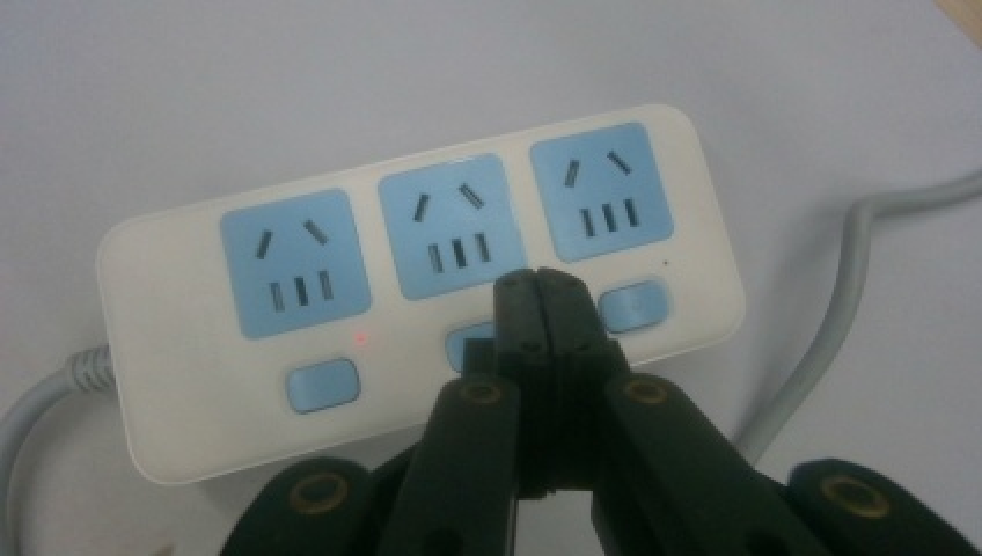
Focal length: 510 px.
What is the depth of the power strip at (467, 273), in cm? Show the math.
Physical size ≈ 16.6 cm
Edges: (113, 362), (720, 210)
Size in the image = √((720 - 113)² + (362 - 210)²) = 626 px
Distance = focal length × physical size / size in the image = 510 × 16.6 / 626 = 13.5 cm
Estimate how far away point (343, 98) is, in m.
0.17
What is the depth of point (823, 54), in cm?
18.2
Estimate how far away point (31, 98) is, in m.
0.16
